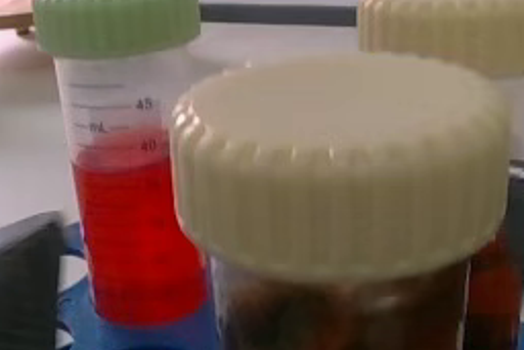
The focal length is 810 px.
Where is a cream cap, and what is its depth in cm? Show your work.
Pixel: (351, 166)
Edges: (175, 167), (506, 167)
Apparent size = 506 - 175 = 331 px
Real size ≈ 3.1 cm
Depth = focal length * real size / apparent size = 810 * 3.1 / 331 = 7.6 cm
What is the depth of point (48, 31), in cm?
15.7
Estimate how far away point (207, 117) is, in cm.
8.1
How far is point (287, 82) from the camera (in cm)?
8.7
